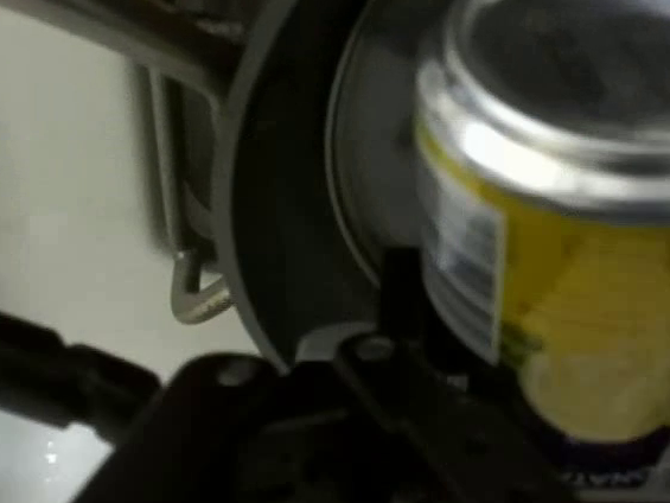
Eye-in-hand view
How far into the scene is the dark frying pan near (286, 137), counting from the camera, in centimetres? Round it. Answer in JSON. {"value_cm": 17}
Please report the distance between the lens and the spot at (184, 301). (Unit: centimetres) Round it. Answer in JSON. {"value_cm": 26}
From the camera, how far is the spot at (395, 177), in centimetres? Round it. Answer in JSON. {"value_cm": 19}
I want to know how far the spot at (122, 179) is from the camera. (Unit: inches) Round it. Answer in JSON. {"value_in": 10}
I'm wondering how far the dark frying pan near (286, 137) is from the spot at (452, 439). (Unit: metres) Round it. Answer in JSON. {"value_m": 0.09}
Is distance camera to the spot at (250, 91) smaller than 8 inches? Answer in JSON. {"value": true}
